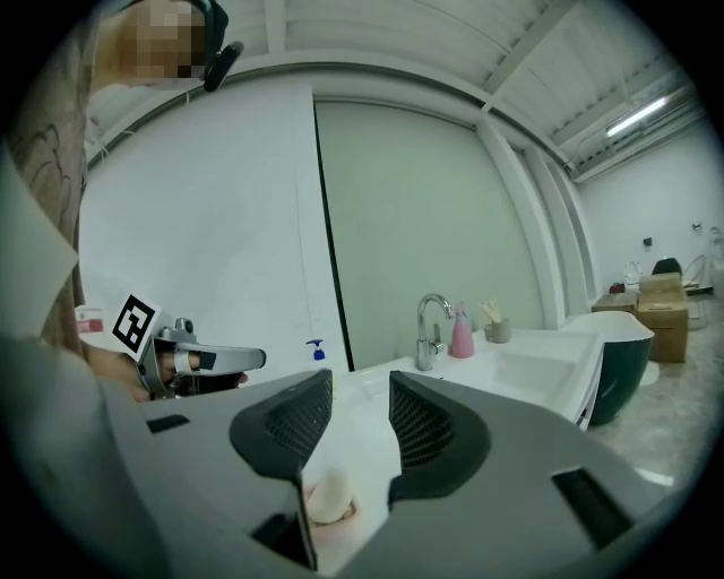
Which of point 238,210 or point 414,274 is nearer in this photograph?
point 238,210

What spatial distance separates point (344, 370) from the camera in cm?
55.1

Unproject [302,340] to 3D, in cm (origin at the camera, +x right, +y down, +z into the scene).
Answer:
(-19.9, 17.7, 53.4)

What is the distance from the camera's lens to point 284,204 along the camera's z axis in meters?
0.582

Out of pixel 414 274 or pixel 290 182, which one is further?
pixel 414 274

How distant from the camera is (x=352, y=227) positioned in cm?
78.1

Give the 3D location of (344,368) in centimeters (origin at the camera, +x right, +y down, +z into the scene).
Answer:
(-6.3, 27.7, 55.2)

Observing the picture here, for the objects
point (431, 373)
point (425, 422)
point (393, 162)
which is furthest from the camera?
point (393, 162)

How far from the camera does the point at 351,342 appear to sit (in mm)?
695

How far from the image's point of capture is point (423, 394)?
0.070 m

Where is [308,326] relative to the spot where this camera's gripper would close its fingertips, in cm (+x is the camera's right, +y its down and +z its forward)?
(-17.4, 7.6, 43.8)

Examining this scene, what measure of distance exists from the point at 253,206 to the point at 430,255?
0.846m

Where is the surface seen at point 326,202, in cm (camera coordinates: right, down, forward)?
(-17.7, -40.9, 76.9)

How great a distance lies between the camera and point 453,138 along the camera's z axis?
1.151m

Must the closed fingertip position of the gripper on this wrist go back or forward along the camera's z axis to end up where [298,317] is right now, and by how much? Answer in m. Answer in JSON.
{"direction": "forward", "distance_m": 0.435}

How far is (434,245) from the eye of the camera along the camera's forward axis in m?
0.879

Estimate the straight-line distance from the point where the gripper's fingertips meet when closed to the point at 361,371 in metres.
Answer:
0.515

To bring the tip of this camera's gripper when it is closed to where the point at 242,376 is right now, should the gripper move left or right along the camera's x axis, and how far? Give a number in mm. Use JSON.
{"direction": "left", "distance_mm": 148}

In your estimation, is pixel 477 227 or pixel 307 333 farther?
pixel 477 227

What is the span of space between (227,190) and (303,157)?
1.157 ft

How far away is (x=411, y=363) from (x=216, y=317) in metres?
0.713

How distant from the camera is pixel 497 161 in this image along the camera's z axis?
47.48 inches

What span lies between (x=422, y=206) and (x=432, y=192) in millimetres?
159

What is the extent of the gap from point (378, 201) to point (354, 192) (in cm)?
13.2

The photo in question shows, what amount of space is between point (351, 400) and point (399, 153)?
1351 millimetres

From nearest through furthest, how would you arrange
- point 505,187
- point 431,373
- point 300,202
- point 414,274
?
point 431,373
point 300,202
point 414,274
point 505,187

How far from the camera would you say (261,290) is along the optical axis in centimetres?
52.8
